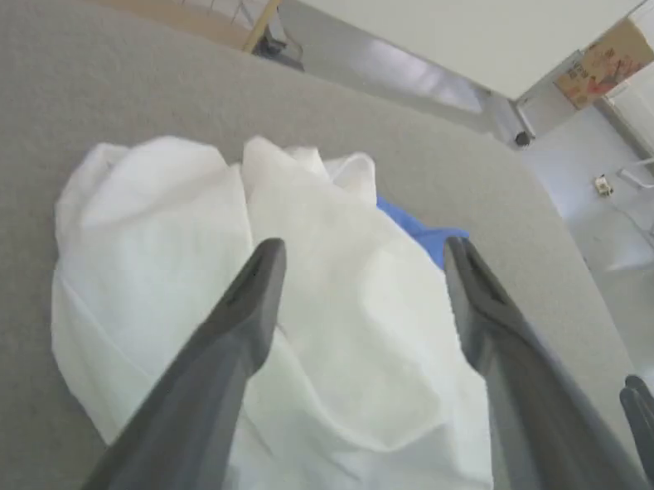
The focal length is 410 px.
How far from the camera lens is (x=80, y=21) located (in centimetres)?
25.1

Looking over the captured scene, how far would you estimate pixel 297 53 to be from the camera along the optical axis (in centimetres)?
101.4

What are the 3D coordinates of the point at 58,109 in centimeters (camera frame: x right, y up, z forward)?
(-14.2, 7.2, 21.6)

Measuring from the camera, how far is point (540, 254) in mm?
491

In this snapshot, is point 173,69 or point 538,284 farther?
point 538,284

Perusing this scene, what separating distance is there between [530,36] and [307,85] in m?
1.248

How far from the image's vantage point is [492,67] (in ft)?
4.465

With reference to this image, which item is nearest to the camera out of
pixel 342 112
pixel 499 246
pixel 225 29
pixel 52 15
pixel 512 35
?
pixel 52 15

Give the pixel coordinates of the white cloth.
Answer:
(152,253)

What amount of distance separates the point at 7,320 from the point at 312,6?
1.111 metres

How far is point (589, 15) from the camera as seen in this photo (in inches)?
47.45

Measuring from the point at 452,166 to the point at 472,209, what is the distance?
0.059 m

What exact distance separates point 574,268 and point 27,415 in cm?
59.8

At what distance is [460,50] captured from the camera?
4.169 ft

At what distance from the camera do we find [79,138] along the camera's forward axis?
0.215m

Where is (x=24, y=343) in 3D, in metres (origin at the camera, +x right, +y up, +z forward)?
(-0.121, -0.039, 0.168)

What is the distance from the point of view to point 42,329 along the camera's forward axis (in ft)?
0.568

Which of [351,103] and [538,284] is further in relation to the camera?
[538,284]
